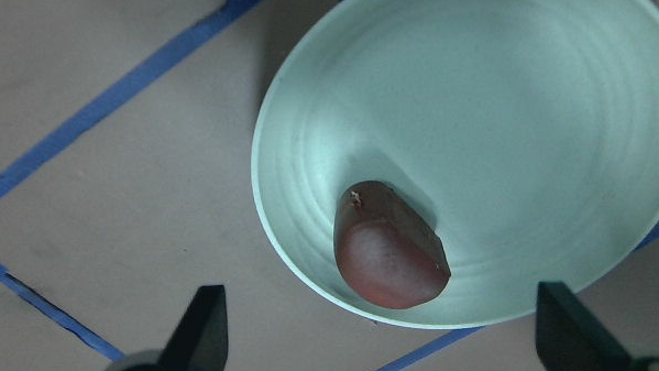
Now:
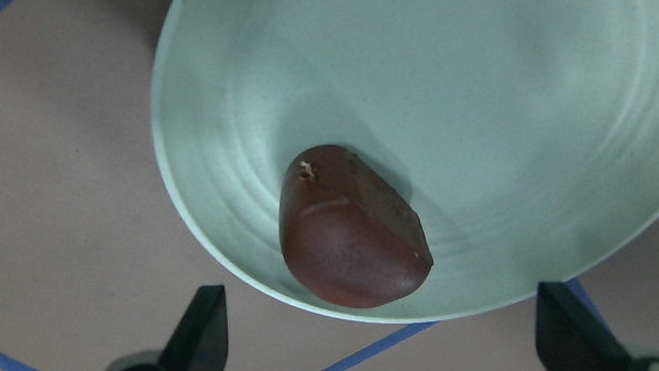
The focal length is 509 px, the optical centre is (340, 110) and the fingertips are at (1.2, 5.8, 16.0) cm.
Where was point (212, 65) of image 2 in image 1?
[292, 120]
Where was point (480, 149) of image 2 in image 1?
[489, 188]
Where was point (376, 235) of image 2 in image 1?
[406, 248]
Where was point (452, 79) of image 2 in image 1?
[465, 134]
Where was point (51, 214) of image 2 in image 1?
[163, 227]
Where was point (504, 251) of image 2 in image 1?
[513, 273]
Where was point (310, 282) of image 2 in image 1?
[356, 284]
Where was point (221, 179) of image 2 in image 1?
[292, 205]
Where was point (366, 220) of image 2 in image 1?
[399, 236]
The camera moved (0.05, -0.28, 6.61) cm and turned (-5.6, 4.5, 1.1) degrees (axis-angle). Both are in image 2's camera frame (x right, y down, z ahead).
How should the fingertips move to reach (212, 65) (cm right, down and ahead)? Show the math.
Match in image 1: (292, 120)
Lens distortion: small
Without the rotation = (292, 120) rotated by (5.6, -4.5, -1.1) degrees = (251, 71)
Parallax in x = 251 − 212 = 39 px
Pixels from centre = 251 − 340 = -89 px
Depth = (focal length × move right − pixels from centre × move ahead) ÷ parallax = (509 × 0.05 − (-89) × 6.61) ÷ 39 = (25.45 − (-588.29)) ÷ 39 = 613.74 ÷ 39 = 15.7 cm
Right of the camera = (x − centre x) × depth ÷ focal length = (212 − 340) × 15.7 ÷ 509 = -3.9 cm
Down from the camera = (y − centre y) × depth ÷ focal length = (65 − 110) × 15.7 ÷ 509 = -1.4 cm
Offset = (right, down, depth) − fingertips = (-3.9, -1.4, 15.7) − (1.2, 5.8, 16.0) = (-5.1, -7.2, -0.3) cm
If I closed now, would that point be between the fingertips? no
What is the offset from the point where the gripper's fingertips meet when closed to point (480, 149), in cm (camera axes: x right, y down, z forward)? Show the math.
Match in image 1: (489, 188)
Lens distortion: small
Without the rotation = (489, 188) rotated by (5.6, -4.5, -1.1) degrees = (446, 134)
Parallax in x = 446 − 480 = -34 px
Pixels from centre = 446 − 340 = 106 px
Depth = (focal length × move right − pixels from centre × move ahead) ÷ parallax = (509 × 0.05 − 106 × 6.61) ÷ (-34) = (25.45 − 700.66) ÷ (-34) = -675.21 ÷ (-34) = 19.9 cm
Right of the camera = (x − centre x) × depth ÷ focal length = (480 − 340) × 19.9 ÷ 509 = 5.5 cm
Down from the camera = (y − centre y) × depth ÷ focal length = (149 − 110) × 19.9 ÷ 509 = 1.5 cm
Offset = (right, down, depth) − fingertips = (5.5, 1.5, 19.9) − (1.2, 5.8, 16.0) = (4.3, -4.3, 3.9) cm
If I closed now, would that point be between the fingertips? no
